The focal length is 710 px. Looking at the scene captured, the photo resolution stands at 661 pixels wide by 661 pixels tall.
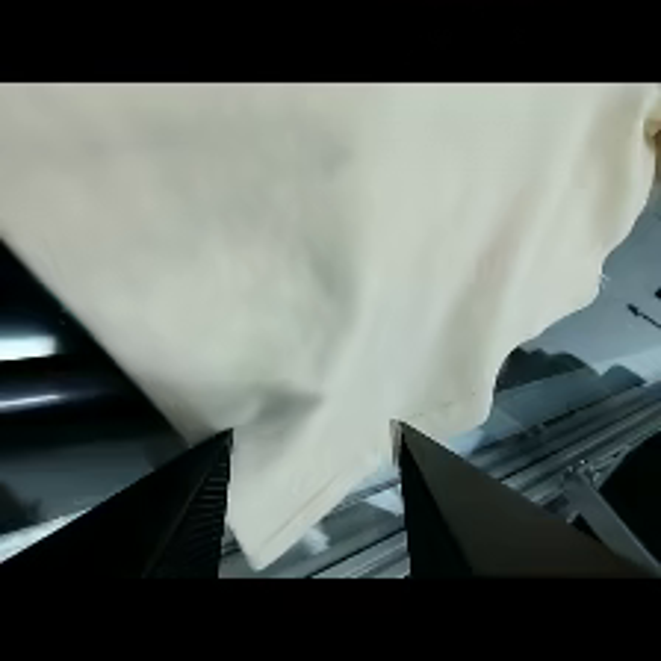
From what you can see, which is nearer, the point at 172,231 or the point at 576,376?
the point at 172,231

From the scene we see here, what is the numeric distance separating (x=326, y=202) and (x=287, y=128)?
0.081ft

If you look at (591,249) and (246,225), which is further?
(591,249)

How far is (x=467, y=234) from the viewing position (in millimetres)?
221

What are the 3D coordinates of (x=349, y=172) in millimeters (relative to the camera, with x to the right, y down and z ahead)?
(10, -41, 171)

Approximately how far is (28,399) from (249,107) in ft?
0.246

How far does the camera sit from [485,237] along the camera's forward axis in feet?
0.746

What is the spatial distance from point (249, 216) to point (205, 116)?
1.12 inches

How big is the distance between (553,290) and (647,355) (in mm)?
199

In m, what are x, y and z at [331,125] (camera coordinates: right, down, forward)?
(0.005, -0.049, 0.159)

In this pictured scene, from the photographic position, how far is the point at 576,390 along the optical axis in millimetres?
393

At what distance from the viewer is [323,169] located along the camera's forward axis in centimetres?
16.5

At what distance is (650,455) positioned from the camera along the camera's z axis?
1.971ft

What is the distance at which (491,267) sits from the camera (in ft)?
0.776

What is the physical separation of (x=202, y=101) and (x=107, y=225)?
1.18 inches

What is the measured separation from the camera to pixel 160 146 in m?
0.136

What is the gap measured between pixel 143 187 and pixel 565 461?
40.2cm

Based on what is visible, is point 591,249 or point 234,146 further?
point 591,249

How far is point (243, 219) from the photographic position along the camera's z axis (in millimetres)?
160

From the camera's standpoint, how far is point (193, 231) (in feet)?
0.500

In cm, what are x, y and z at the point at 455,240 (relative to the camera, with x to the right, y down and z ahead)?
(4.6, -3.1, 21.9)
